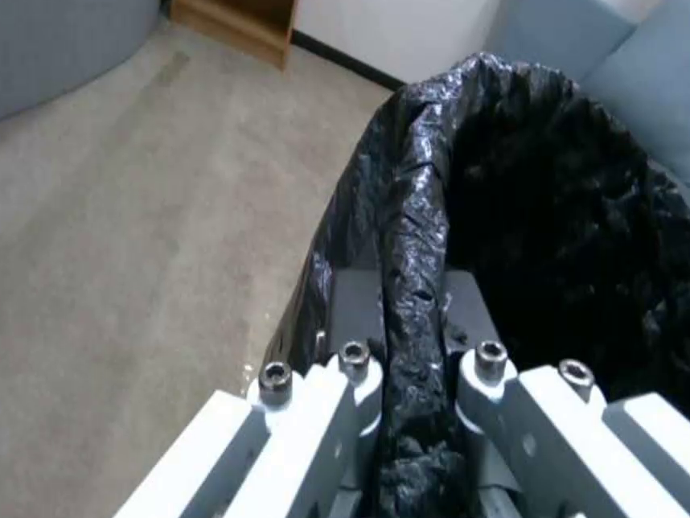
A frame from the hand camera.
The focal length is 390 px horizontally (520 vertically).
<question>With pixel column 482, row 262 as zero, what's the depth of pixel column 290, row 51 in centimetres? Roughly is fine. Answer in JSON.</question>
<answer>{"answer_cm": 143}</answer>
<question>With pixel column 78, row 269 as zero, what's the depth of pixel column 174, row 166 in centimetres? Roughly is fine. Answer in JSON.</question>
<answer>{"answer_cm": 25}</answer>
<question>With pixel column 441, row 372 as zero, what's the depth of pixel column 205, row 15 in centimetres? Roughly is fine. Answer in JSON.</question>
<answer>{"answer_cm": 128}</answer>
